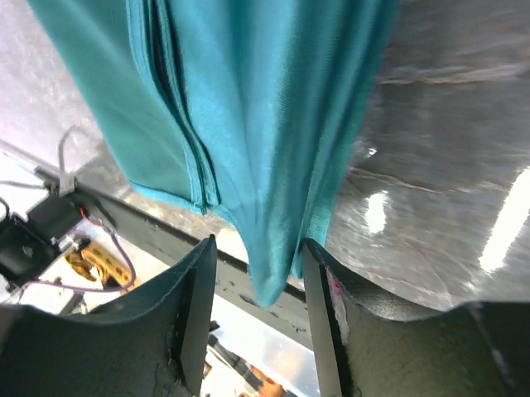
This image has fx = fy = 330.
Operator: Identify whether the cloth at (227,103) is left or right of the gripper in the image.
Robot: Left
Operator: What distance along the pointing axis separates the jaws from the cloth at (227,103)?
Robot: 0.040 meters
